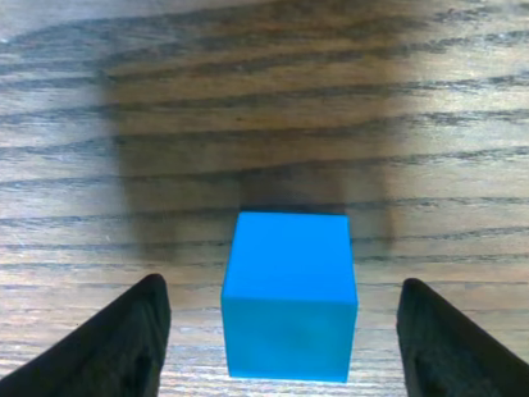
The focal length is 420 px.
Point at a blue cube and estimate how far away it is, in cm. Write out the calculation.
Location: (290, 301)
Edge pixels: (222, 293), (356, 299)
Apparent span = √((356 − 222)² + (299 − 293)²) = 134 px
Actual span ≈ 2.5 cm
Distance from the camera = focal length × actual span ÷ apparent span = 420 × 2.5 ÷ 134 = 7.8 cm
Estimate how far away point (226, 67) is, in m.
0.081
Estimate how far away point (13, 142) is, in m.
0.092
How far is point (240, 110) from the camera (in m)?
0.086
